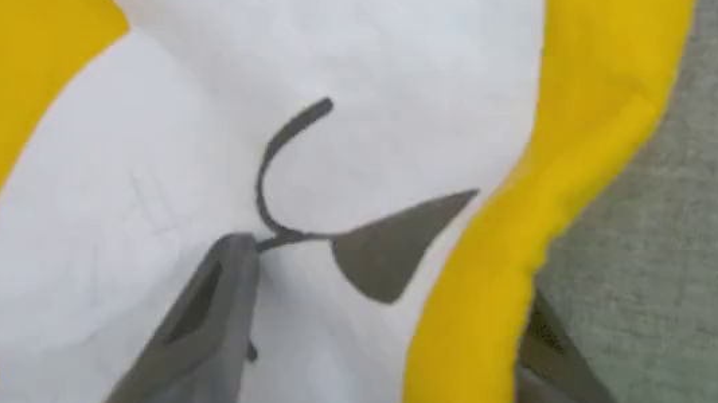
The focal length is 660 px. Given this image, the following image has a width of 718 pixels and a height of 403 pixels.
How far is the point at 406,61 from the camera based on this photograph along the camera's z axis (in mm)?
103

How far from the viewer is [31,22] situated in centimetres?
13.1

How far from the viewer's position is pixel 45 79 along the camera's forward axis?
0.13 m

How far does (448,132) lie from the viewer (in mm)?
100

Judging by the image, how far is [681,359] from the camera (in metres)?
0.09

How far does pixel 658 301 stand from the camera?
8.8 centimetres

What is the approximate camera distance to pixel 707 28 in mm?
91
